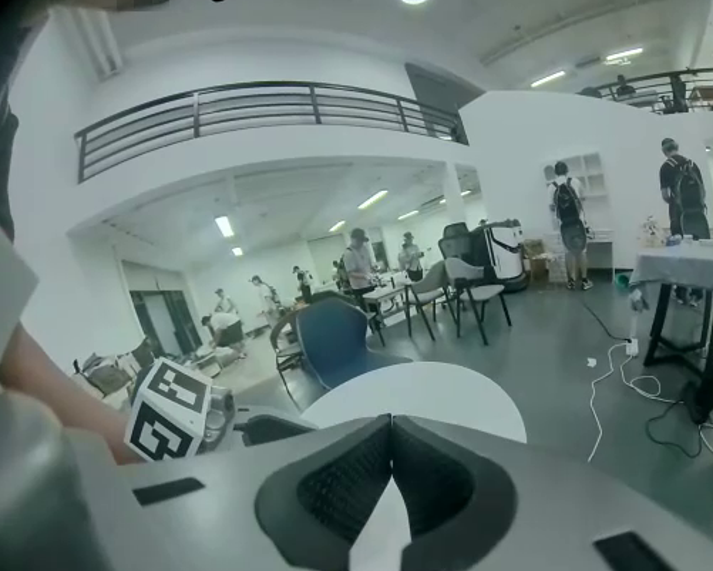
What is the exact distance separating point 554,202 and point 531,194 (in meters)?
1.180

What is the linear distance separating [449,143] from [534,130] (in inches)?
65.67

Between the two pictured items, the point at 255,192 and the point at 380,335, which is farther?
the point at 255,192

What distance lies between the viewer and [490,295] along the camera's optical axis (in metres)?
1.738

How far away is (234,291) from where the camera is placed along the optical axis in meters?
5.387

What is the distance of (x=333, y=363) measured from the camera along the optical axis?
1297 mm

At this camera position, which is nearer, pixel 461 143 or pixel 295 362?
pixel 295 362

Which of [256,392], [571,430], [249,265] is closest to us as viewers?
[571,430]

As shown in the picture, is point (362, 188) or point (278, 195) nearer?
point (278, 195)

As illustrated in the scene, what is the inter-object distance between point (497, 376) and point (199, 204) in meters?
4.499

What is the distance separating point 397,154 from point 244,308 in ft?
16.551

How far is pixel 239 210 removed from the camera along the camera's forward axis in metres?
3.824

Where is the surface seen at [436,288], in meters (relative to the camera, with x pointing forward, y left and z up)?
(2.161, -0.840, -0.023)

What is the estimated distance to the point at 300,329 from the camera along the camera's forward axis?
1.235 m

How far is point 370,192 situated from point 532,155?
3.556 m

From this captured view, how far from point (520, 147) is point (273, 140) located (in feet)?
13.682

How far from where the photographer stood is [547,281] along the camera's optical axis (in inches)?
111.93

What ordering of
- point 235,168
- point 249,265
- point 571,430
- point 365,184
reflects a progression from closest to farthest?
1. point 571,430
2. point 235,168
3. point 365,184
4. point 249,265

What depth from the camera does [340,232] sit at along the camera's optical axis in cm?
613.3

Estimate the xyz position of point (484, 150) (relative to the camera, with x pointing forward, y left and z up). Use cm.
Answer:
(370.5, -260.6, 297.0)

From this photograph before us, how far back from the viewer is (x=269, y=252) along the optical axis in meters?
5.654

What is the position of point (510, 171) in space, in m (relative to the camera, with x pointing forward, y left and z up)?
(3.331, -2.915, 2.332)

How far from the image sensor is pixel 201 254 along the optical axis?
194.61 inches
